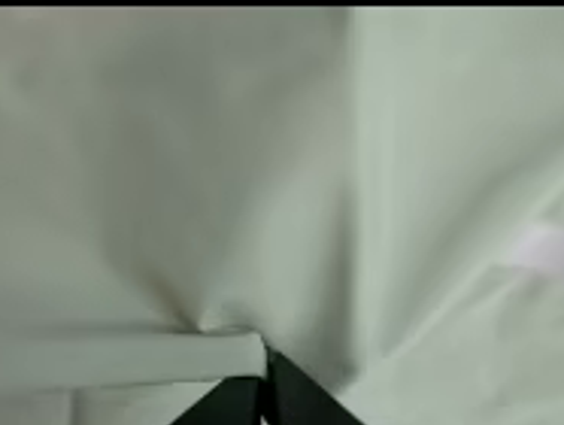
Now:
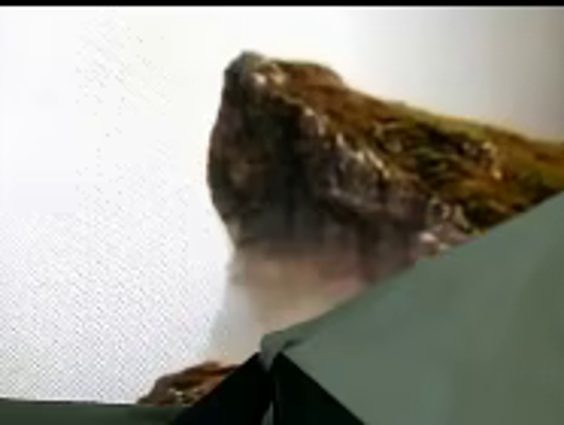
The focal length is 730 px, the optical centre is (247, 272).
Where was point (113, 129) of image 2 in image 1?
out of view
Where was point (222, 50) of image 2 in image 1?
out of view
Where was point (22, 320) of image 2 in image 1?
out of view
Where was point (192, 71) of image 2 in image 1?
out of view
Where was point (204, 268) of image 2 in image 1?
out of view
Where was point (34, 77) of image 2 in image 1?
out of view
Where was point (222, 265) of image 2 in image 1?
out of view
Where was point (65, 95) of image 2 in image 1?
out of view
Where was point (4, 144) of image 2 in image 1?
out of view
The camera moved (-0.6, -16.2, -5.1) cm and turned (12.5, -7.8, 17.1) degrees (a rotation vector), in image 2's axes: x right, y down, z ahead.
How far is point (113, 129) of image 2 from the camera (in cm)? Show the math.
Match in image 1: out of view, so can't triangulate
Estimated depth ≈ 28.3 cm
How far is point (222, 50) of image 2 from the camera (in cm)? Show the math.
Match in image 1: out of view, so can't triangulate
Estimated depth ≈ 27.6 cm
